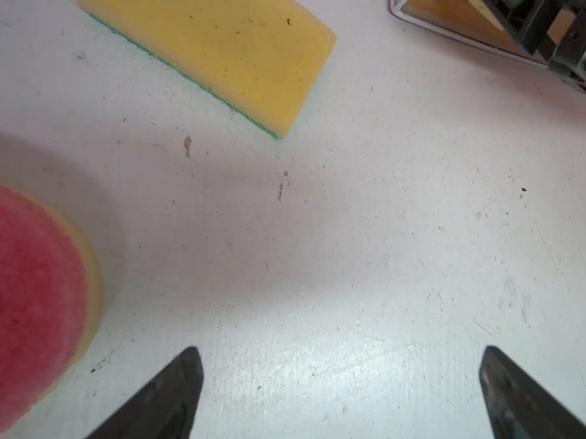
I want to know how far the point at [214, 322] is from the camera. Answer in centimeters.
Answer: 17.3
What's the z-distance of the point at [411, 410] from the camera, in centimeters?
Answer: 19.9
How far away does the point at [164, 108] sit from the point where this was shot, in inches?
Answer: 6.8
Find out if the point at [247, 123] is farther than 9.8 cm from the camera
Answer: yes
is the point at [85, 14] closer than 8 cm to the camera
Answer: no
